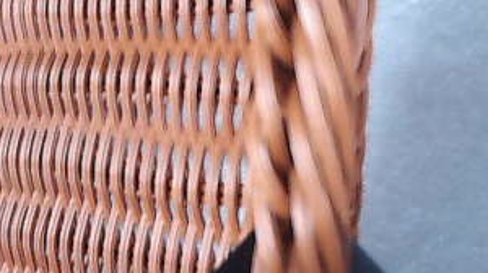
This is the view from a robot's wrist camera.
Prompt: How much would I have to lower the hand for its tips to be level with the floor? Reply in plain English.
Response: The tool tip's height over the floor is 34.5 cm.

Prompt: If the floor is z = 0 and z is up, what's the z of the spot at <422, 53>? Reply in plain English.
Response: Measured up from the floor, the spot at <422, 53> is at 0.0 cm.

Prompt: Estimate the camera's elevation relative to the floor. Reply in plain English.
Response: The lens's height over the floor is 47.3 cm.

